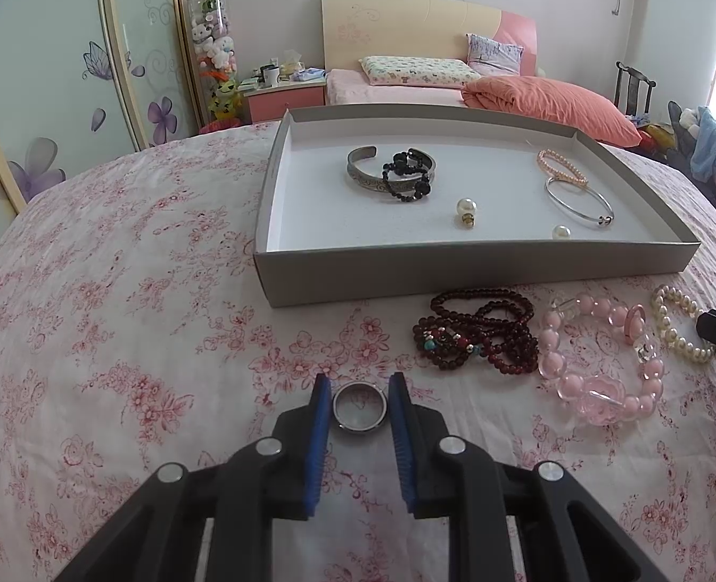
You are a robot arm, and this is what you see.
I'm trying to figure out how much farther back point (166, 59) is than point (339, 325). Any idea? 109.9 cm
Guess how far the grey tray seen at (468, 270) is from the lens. 14.6 cm
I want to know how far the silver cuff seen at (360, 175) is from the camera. 21.9 cm
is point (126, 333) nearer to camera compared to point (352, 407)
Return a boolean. false
